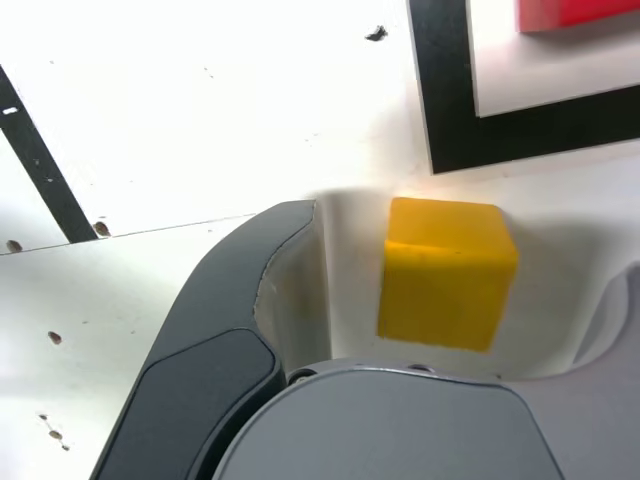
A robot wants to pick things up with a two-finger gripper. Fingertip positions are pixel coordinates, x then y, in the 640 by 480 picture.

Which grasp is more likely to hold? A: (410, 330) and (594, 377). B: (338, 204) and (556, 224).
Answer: B

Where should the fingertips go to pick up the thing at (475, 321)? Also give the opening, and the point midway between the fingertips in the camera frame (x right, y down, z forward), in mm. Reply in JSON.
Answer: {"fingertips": [[334, 204], [500, 330]], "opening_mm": 89, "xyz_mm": [42, 12, 159]}

